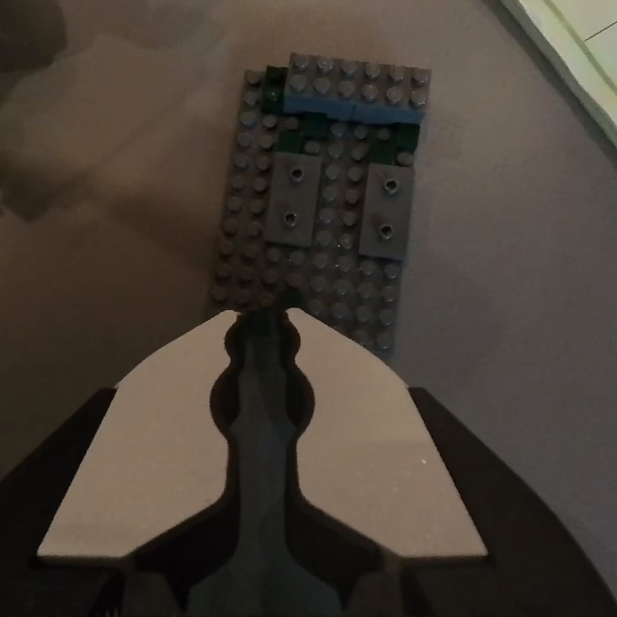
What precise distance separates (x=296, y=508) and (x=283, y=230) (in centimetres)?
10.3

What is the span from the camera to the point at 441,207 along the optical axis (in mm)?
167

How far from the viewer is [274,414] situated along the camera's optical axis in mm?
146

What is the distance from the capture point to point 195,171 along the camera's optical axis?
0.534ft

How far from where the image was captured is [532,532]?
0.223ft

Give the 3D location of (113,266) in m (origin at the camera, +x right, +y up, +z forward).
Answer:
(-0.070, 0.014, 0.153)

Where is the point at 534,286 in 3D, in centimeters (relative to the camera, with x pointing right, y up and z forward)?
(7.6, 0.6, 16.3)

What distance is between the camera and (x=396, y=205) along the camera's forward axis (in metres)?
0.160

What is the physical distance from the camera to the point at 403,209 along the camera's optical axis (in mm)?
160

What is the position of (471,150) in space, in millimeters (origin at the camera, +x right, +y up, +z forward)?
(57, 55, 172)

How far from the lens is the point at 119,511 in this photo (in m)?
0.064

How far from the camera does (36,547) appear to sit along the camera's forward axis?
5.8 cm

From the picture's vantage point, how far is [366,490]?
0.236ft
